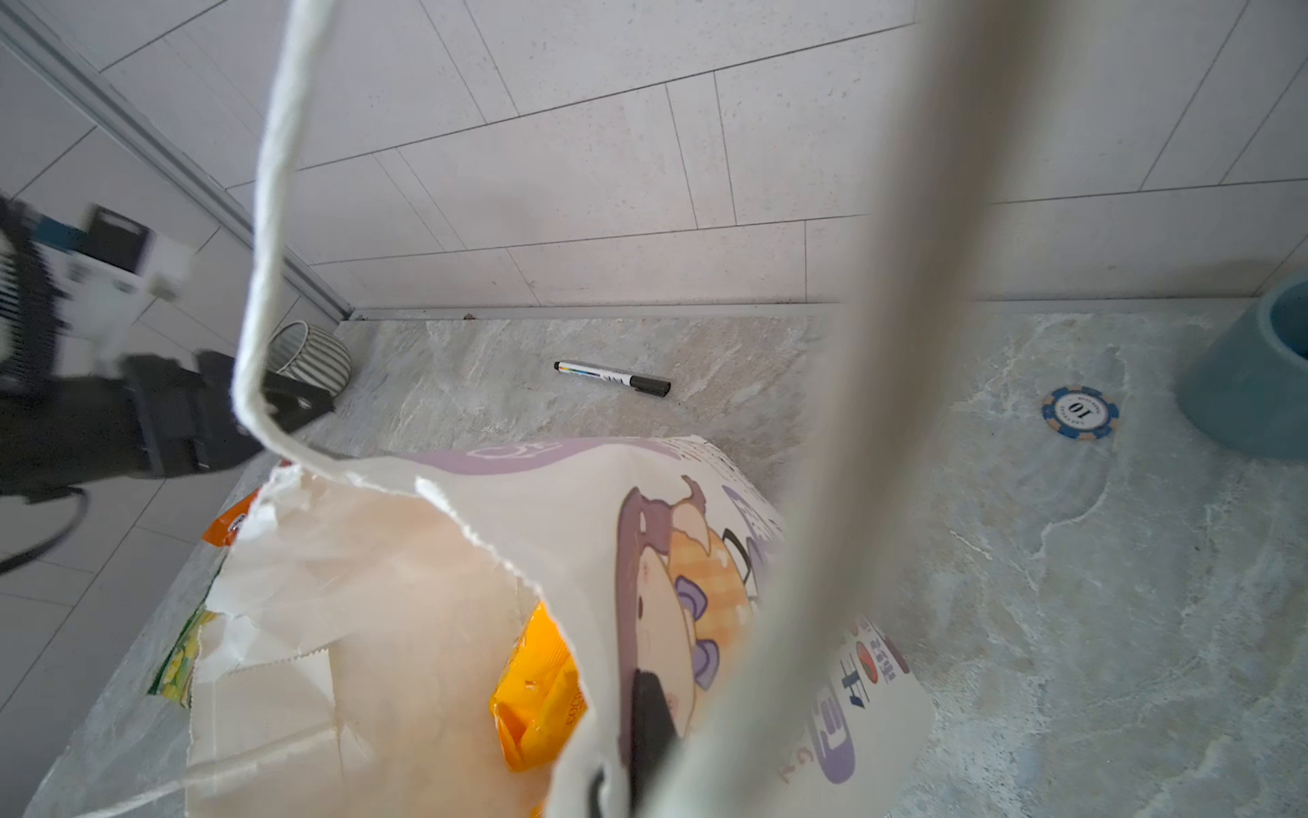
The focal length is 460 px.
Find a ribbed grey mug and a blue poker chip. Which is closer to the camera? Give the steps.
Ribbed grey mug: pixel (306, 356), depth: about 59.1 cm
Blue poker chip: pixel (1078, 410), depth: about 32.4 cm
Comparison: 32.4 < 59.1
Closer: blue poker chip
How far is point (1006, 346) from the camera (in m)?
0.362
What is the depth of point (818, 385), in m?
0.401
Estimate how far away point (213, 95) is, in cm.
48.3
